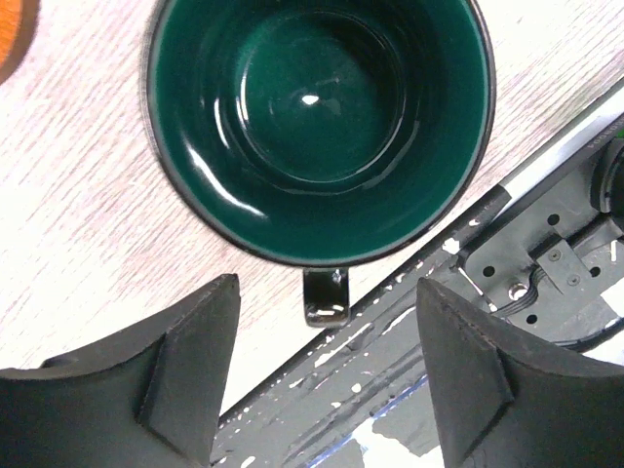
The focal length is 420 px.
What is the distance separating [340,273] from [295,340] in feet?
0.38

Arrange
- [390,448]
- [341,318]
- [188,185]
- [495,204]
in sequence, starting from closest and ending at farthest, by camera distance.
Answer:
[188,185]
[341,318]
[495,204]
[390,448]

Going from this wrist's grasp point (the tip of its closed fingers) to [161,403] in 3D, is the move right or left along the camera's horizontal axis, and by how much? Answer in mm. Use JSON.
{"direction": "left", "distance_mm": 36}

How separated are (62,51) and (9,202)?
7.9cm

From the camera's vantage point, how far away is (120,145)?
0.664ft

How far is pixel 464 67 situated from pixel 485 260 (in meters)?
0.13

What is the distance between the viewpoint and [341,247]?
122mm

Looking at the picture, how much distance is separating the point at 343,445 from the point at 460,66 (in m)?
0.23

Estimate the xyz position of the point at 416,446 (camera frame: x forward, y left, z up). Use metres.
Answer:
(0.262, -0.067, -0.135)

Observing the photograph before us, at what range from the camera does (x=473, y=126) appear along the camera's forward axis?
0.364ft

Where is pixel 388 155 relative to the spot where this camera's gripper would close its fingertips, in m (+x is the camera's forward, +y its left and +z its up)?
(0.034, -0.028, 0.053)

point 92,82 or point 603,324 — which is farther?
point 603,324

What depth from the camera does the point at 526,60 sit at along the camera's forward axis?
0.19 metres

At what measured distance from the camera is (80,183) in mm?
209

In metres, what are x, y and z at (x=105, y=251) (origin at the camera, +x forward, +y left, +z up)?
(0.220, 0.105, -0.009)

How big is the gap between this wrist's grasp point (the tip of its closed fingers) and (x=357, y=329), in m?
0.10

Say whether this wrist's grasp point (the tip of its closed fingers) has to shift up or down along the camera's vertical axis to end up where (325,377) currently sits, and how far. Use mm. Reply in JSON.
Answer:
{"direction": "down", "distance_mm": 66}

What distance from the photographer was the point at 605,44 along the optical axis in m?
0.19

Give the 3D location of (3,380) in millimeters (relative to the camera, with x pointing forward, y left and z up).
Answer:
(47, 33, -16)

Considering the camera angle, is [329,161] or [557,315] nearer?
[329,161]

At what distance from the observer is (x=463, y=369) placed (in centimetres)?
9.9

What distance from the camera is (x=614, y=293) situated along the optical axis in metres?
0.23

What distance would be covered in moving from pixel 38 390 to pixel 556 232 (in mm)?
222

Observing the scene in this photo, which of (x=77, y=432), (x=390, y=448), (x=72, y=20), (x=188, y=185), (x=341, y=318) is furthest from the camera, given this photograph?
(x=390, y=448)

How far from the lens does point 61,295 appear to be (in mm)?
229

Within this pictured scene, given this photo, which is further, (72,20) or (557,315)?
(557,315)

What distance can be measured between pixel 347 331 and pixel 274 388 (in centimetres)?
5.7
